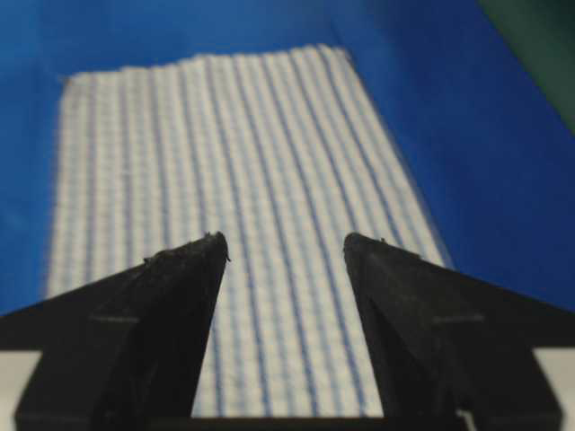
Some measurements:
Does point (202, 113) or point (66, 218) sit farther from the camera? Reply in plain English.
Answer: Point (202, 113) is the more distant one.
Of point (368, 129) and point (29, 363), which has the smaller depth? Reply in plain English.
Answer: Looks like point (29, 363).
For point (446, 144) and point (217, 411), whose distance to the camera is larger? Reply in plain English.
Answer: Point (446, 144) is the more distant one.
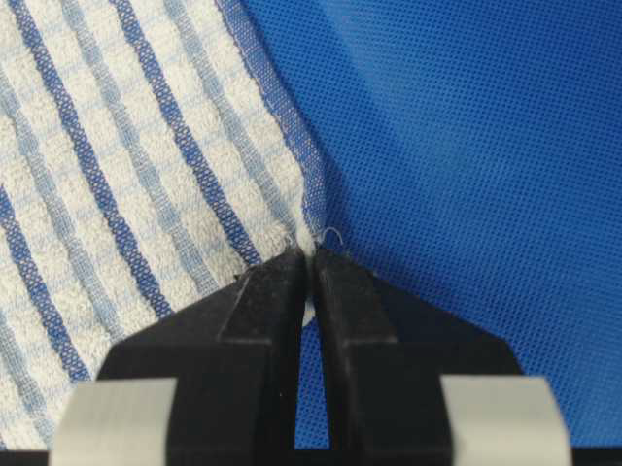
Does point (129, 268) or point (520, 421) sit farther from the camera? Reply in plain English.
Answer: Point (129, 268) is the more distant one.
Of point (333, 320) and point (261, 417), which has the smaller depth? Reply in plain English.
Answer: Looks like point (261, 417).
For point (159, 326) and point (148, 170), whose distance to the camera is larger? Reply in plain English.
Answer: Point (148, 170) is the more distant one.
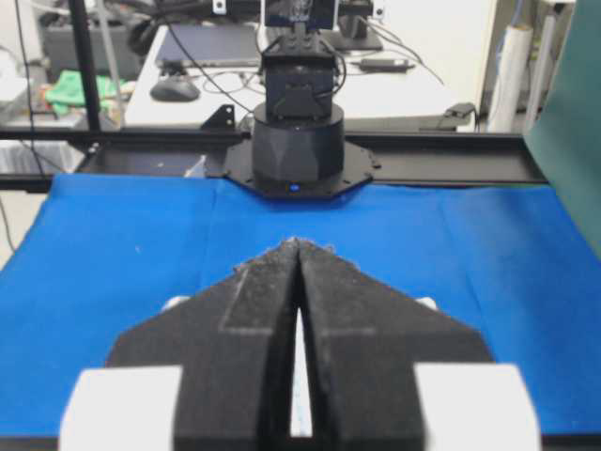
Does point (390, 292) or point (515, 424) sit farther from the camera? Reply in plain English.
Answer: Point (390, 292) is the more distant one.
Of point (325, 226) and point (422, 375), which has the smaller depth? Reply in plain English.
Answer: Looks like point (422, 375).
For point (348, 284) and point (305, 33), whose distance to the camera is larger? Reply in plain English.
Answer: Point (305, 33) is the more distant one.
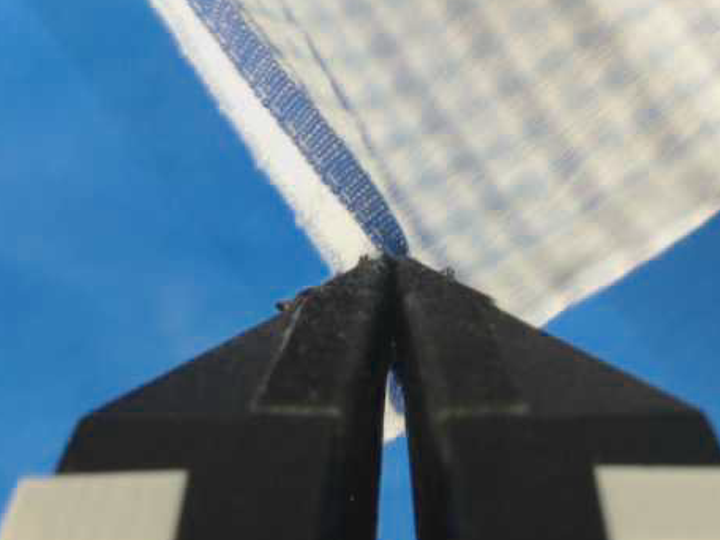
Does point (76, 228) or point (120, 447) sit farther from the camera? Reply in plain English.
Answer: Point (76, 228) is the more distant one.
Of point (343, 52) and point (550, 423), which has the smaller depth? Reply in plain English.
Answer: Looks like point (550, 423).
For point (152, 78) and point (706, 389), whose distance to the camera is larger? Reply in plain English.
Answer: Point (152, 78) is the more distant one.
